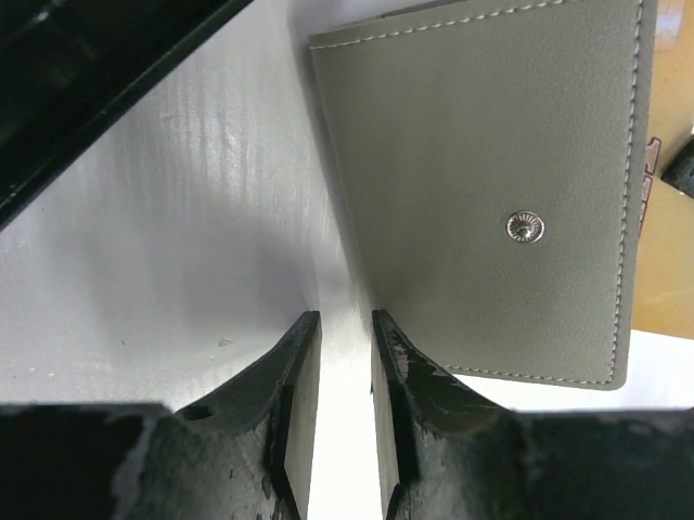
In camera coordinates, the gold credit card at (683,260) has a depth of 4.4 inches.
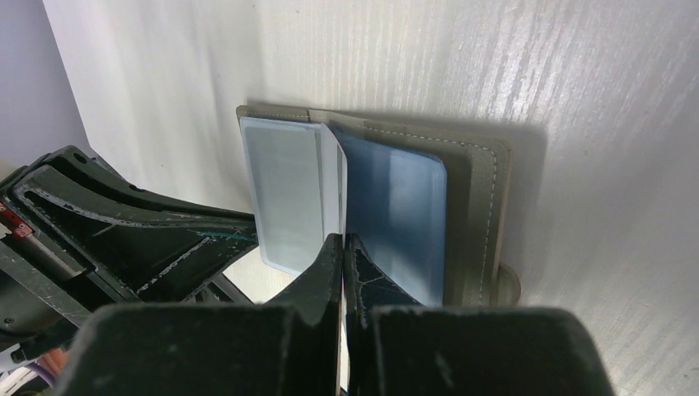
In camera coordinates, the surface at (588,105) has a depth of 3.6 inches.
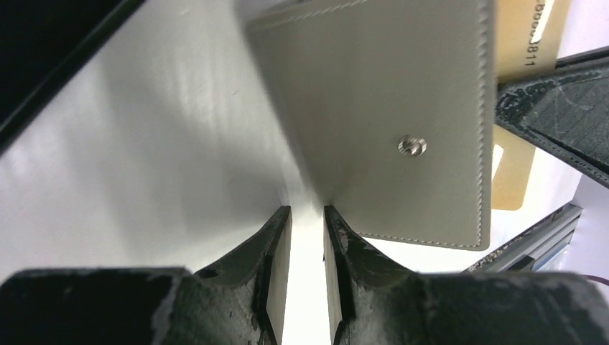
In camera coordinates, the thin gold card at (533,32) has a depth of 3.6 inches.
